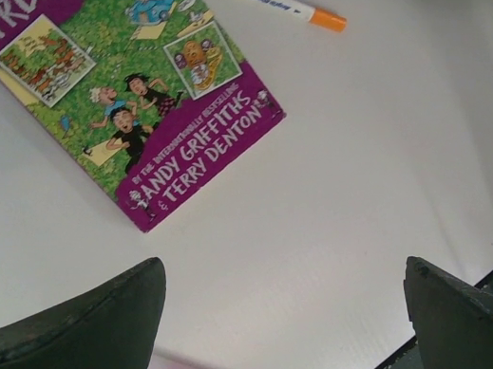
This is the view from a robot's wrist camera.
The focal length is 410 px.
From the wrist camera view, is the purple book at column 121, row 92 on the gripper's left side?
Yes.
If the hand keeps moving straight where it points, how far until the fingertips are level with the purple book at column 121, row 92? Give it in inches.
5.6
